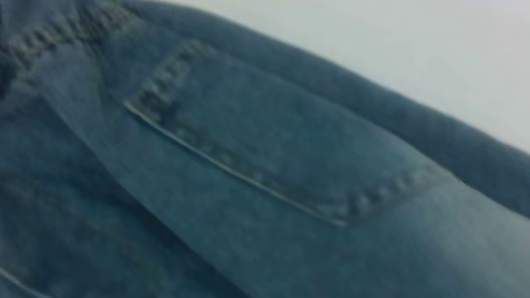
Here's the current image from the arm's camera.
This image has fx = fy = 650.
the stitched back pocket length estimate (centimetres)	13.6
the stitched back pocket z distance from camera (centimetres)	31.3
